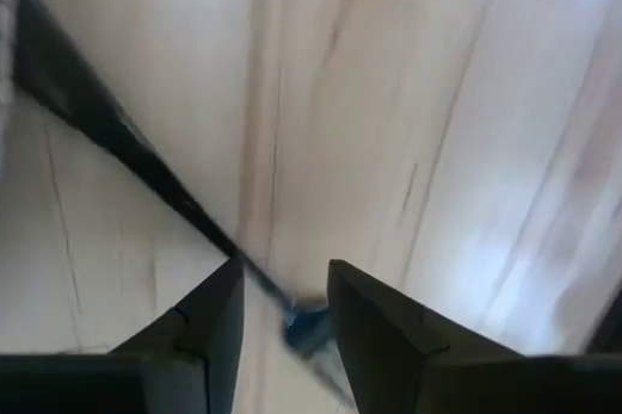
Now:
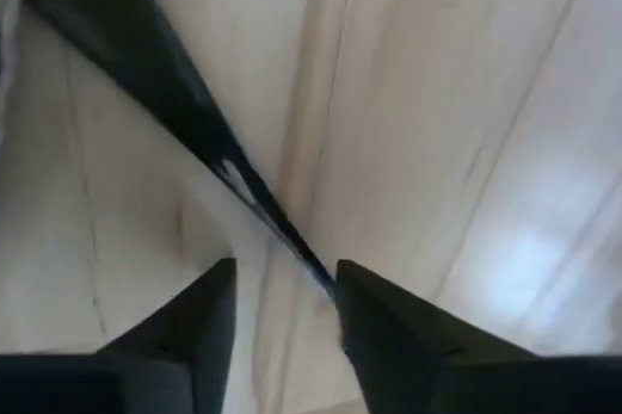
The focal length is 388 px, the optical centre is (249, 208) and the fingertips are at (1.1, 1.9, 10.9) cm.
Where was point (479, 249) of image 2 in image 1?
[432, 256]
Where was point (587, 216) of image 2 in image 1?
[524, 218]
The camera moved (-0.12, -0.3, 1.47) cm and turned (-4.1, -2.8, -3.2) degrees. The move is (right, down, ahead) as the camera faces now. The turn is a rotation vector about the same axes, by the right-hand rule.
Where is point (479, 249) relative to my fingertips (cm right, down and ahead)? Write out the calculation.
In image 1: (432, 256)
Lens distortion: small
With the camera's turn undone = (432, 256) rotated by (4.1, 2.8, 3.2) degrees = (452, 240)
Disparity in x = 452 - 479 = -27 px
Pixels from centre = 452 - 249 = 203 px
Depth = (focal length × move right - pixels from centre × move ahead) / disparity = (388 × (-0.12) - 203 × 1.47) / (-27) = (-46.56 - 298.41) / (-27) = -344.97 / (-27) = 12.8 cm
Right of the camera = (x - centre x) × depth / focal length = (479 - 249) × 12.8 / 388 = 7.6 cm
Down from the camera = (y - centre y) × depth / focal length = (249 - 208) × 12.8 / 388 = 1.4 cm
Offset = (right, down, depth) - fingertips = (7.6, 1.4, 12.8) - (1.1, 1.9, 10.9) = (6.5, -0.5, 1.9) cm
Would the fingertips close on that exact spot? no
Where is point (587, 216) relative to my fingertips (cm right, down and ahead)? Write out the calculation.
In image 1: (524, 218)
Lens distortion: small
With the camera's turn undone = (524, 218) rotated by (4.1, 2.8, 3.2) degrees = (553, 207)
Disparity in x = 553 - 587 = -34 px
Pixels from centre = 553 - 249 = 304 px
Depth = (focal length × move right - pixels from centre × move ahead) / disparity = (388 × (-0.12) - 304 × 1.47) / (-34) = (-46.56 - 446.88) / (-34) = -493.44 / (-34) = 14.5 cm
Right of the camera ≈ 12.8 cm
Down from the camera ≈ 0.3 cm
Offset = (right, down, depth) - fingertips = (12.8, 0.3, 14.5) - (1.1, 1.9, 10.9) = (11.7, -1.6, 3.6) cm
Would the fingertips close on that exact spot? no
